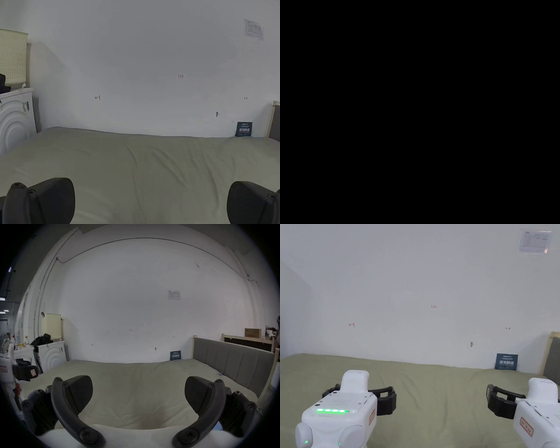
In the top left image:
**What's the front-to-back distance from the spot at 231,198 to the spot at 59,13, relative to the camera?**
95.4 cm.

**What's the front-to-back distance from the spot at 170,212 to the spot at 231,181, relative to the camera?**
12.3 cm.

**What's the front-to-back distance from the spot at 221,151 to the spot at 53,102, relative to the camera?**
38.1 cm.

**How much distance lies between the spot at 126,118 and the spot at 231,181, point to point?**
87.0 cm.

